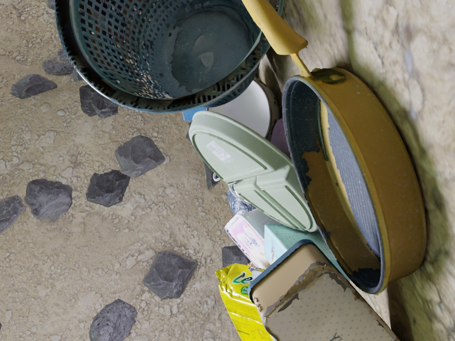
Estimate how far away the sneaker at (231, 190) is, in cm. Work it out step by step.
Edges: (205, 145), (264, 169)
True size across the view ≈ 11.4 cm
Size in pixels = sqrt((264 - 205)^2 + (169 - 145)^2) = 64 px
Focal length ≈ 450 px
Distance = focal length * true size / size in pixels = 450 * 11.4 / 64 = 80.2 cm
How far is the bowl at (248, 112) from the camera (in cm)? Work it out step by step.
Edges: (208, 108), (269, 138)
True size across the view ≈ 9.9 cm
Size in pixels = sqrt((269 - 208)^2 + (138 - 108)^2) = 68 px
Distance = focal length * true size / size in pixels = 450 * 9.9 / 68 = 65.5 cm
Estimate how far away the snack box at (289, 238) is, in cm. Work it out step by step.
Edges: (264, 226), (350, 280)
True size across the view ≈ 13.8 cm
Size in pixels = sqrt((350 - 264)^2 + (280 - 226)^2) = 102 px
Distance = focal length * true size / size in pixels = 450 * 13.8 / 102 = 60.9 cm
